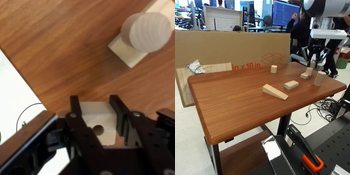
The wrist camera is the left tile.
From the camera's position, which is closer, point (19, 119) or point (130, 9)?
point (130, 9)

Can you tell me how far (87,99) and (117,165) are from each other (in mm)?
123

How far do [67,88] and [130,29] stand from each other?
9.4 centimetres

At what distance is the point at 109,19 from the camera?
0.576 feet

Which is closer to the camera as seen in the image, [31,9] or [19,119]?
[31,9]

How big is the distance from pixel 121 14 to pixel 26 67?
11.0cm

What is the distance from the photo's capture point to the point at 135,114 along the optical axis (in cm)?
13.2

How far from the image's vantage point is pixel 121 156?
0.303 feet

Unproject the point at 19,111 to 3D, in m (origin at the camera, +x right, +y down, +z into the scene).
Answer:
(-0.415, 0.144, 1.042)

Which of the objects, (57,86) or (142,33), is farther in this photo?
(57,86)

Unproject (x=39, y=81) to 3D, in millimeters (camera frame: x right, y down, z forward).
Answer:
(-54, -6, 194)

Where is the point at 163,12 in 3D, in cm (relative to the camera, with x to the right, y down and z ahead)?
(6.2, -6.2, 15.7)

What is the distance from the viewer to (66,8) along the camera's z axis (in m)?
0.170

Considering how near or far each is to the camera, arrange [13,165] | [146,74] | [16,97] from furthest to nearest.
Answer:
[16,97] > [146,74] > [13,165]

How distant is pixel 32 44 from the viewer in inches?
7.07

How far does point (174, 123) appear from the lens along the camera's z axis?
0.398ft

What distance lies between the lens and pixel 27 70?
0.618 ft

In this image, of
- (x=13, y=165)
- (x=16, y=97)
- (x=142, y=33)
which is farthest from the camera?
(x=16, y=97)

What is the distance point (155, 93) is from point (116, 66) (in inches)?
2.08

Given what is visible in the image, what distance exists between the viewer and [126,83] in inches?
7.82

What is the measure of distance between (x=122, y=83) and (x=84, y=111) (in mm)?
82

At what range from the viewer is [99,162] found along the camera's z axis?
0.251 ft

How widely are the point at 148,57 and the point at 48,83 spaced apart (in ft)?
0.355
